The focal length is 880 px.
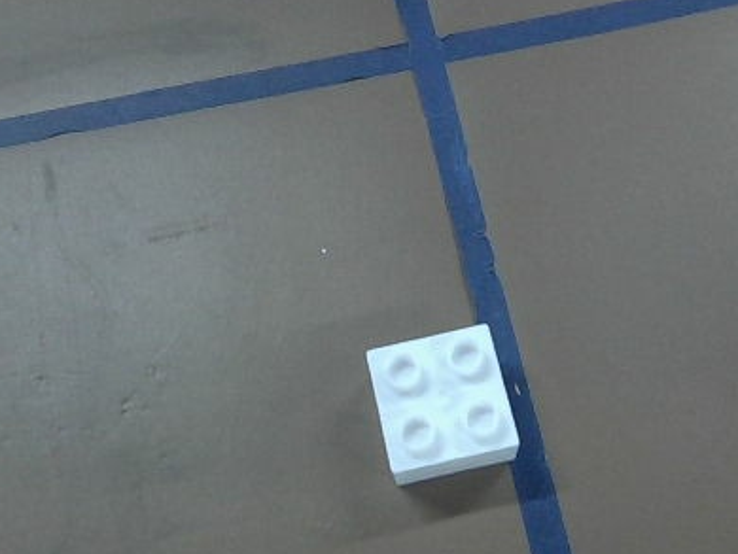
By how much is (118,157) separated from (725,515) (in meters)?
0.20

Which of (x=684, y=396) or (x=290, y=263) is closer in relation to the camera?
(x=684, y=396)

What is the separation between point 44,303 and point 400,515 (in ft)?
0.39

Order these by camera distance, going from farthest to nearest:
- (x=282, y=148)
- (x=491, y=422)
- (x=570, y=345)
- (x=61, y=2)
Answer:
(x=61, y=2), (x=282, y=148), (x=570, y=345), (x=491, y=422)

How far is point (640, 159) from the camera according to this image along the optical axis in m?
0.26

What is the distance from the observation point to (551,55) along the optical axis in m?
0.27

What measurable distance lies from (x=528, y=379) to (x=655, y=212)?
6.3cm

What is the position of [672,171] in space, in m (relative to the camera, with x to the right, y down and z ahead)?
(0.089, -0.031, 0.256)

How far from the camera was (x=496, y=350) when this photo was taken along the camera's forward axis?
240 mm

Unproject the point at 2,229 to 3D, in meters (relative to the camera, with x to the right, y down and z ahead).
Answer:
(-0.108, -0.014, 0.265)

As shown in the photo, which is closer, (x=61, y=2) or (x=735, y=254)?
(x=735, y=254)

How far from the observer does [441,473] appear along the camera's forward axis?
224 millimetres

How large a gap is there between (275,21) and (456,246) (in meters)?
0.10

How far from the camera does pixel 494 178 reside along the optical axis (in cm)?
26.0

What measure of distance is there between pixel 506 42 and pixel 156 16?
0.371 feet

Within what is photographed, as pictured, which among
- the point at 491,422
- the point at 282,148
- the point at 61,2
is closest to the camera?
the point at 491,422

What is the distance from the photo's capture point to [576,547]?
21.9 cm

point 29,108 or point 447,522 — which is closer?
point 447,522

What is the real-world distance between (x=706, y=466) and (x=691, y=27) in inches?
5.40

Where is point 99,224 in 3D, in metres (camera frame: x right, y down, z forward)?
(-0.080, -0.016, 0.264)

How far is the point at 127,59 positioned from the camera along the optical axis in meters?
0.28

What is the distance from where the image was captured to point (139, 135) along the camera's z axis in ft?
0.90

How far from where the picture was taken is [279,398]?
0.786ft
